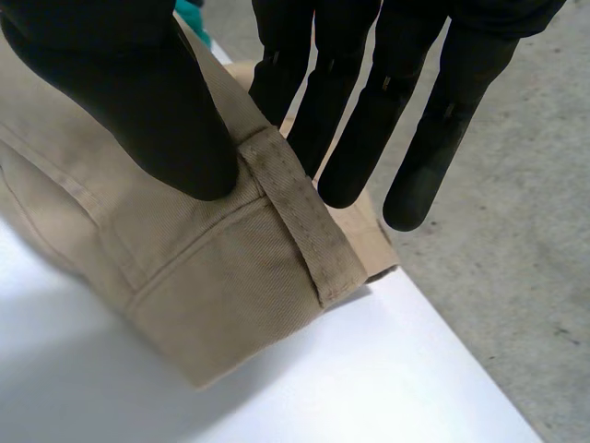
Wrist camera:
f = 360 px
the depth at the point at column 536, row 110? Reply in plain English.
The point at column 536, row 110 has a depth from the camera of 45.1 centimeters.
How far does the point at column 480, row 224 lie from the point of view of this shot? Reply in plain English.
The camera is separated from the point at column 480, row 224 by 47.6 centimeters.
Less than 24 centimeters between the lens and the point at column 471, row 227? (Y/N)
N.
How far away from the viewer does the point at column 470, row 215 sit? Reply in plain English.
Measured from the camera, the point at column 470, row 215 is 47.8 centimeters away.
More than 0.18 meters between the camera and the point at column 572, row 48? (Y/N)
Y.
